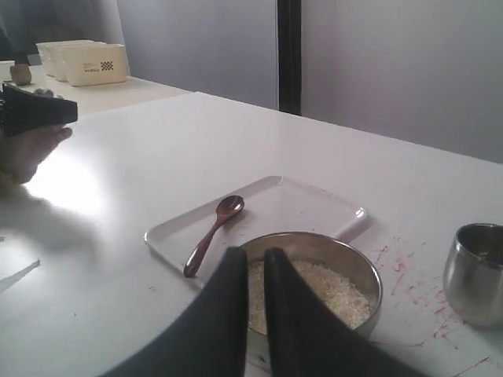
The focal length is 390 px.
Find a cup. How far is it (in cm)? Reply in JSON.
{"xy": [474, 266], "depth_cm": 34.1}
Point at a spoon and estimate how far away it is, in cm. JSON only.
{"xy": [231, 204], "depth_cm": 57.6}
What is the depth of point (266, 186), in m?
0.658
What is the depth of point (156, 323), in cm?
38.4
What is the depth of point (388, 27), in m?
1.075
